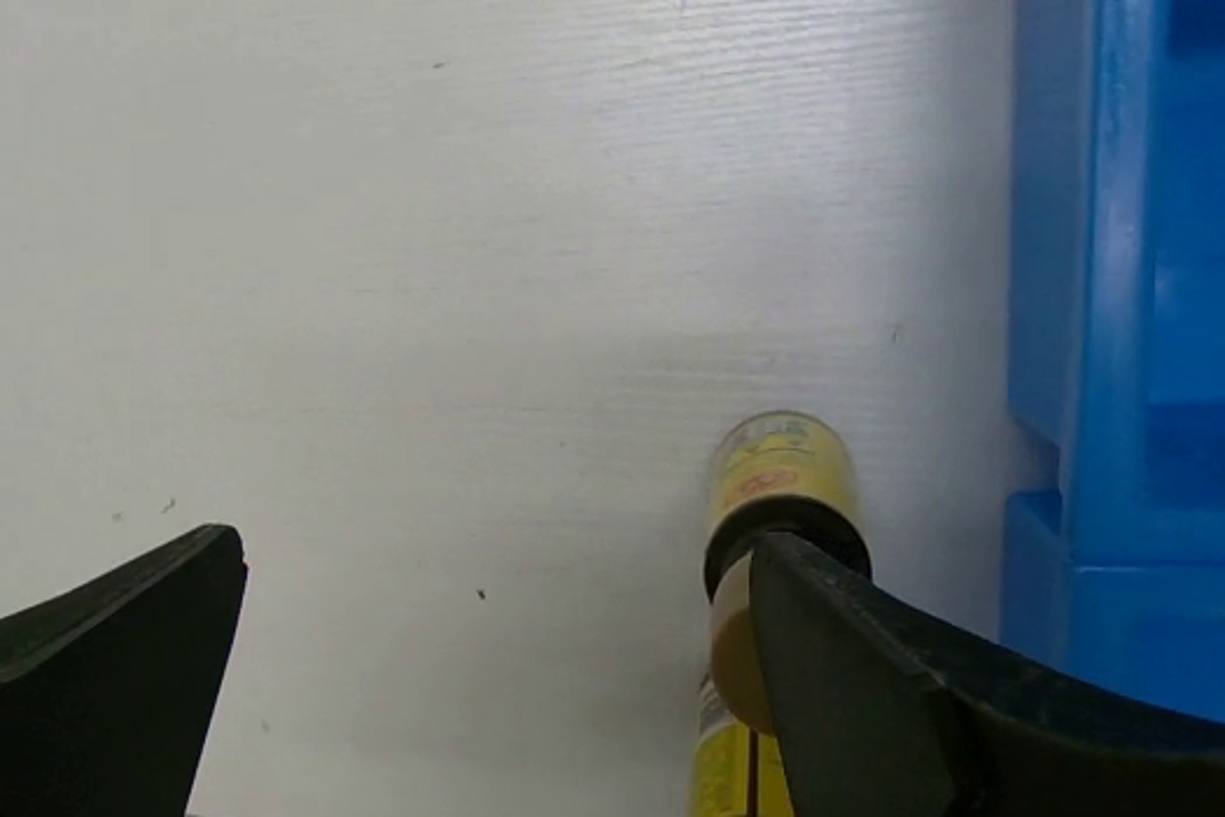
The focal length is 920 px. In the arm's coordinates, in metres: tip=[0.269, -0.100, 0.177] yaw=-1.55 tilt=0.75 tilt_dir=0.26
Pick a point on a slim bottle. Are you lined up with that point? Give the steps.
Slim bottle: at (780, 496)
Spot straight below the gripper: (620, 420)
Gap right in the picture ≈ 0.048 m
Gap up in the picture ≈ -0.003 m
Picture right, in the arm's axes = (cos(yaw), sin(yaw)) = (cos(-1.55), sin(-1.55)) = (0.021, -1.000)
Picture up, in the arm's axes = (-sin(yaw), cos(yaw)) = (1.000, 0.021)
Move = gap right × picture right + gap up × picture up = 0.048 × (0.021, -1.000) + (-0.003) × (1.000, 0.021) = (-0.002, -0.048) m
Goal = tip + move = (0.269, -0.100) + (-0.002, -0.048) = (0.267, -0.148) m
Distance to move = √((-0.002)² + (-0.048)²) = 0.048 m
Lined up (within 0.02 m)? 0.048 ≥ 0.02, so no
